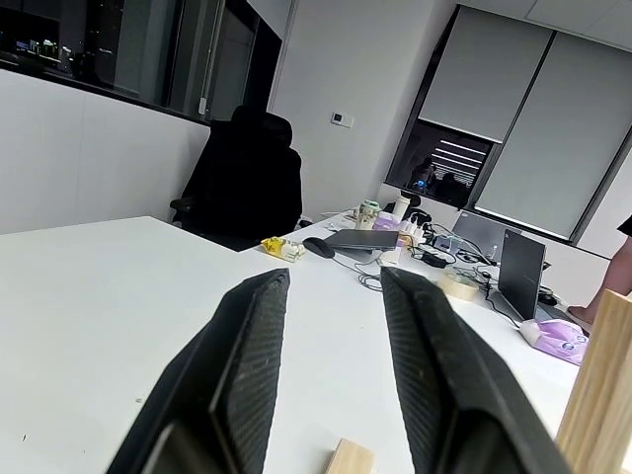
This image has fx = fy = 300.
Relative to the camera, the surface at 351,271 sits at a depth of 0.799 metres.
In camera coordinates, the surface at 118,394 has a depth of 0.270 metres.
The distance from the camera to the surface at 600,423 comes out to 0.167 metres.
